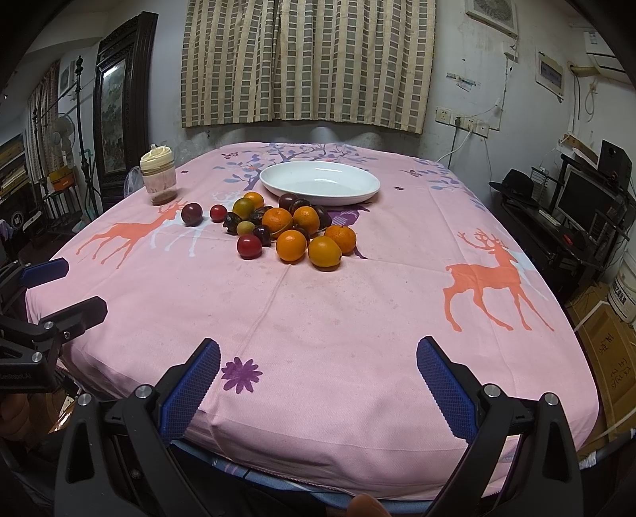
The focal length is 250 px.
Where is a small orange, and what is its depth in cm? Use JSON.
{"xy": [343, 236], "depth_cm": 30.6}
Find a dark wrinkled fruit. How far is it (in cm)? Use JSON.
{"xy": [230, 221], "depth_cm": 34.0}
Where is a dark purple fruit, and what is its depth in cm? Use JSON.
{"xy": [190, 212], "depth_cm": 36.2}
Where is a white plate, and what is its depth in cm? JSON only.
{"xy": [328, 183], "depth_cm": 53.7}
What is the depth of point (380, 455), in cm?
12.7
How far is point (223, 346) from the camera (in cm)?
19.3
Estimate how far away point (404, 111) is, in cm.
97.9
